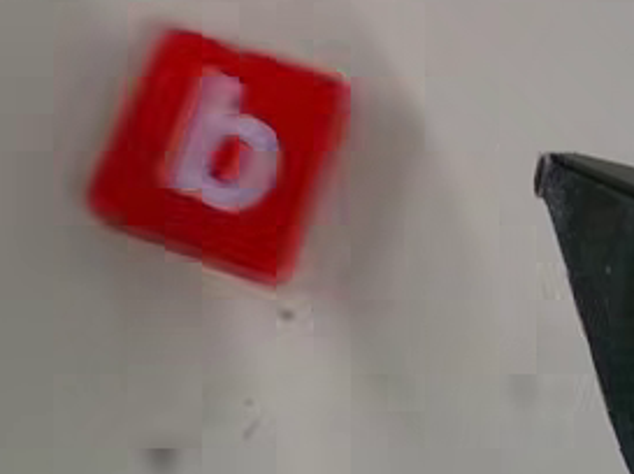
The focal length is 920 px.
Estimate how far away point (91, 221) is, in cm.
14.8
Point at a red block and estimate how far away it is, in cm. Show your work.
Position in the image: (219, 149)
Endpoints: (122, 117), (319, 187)
Size in pixels = √((319 - 122)² + (187 - 117)²) = 209 px
Physical size ≈ 3.2 cm
Depth = focal length · physical size / size in pixels = 920 · 3.2 / 209 = 14.1 cm
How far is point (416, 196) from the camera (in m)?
0.145
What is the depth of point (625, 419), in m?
0.087
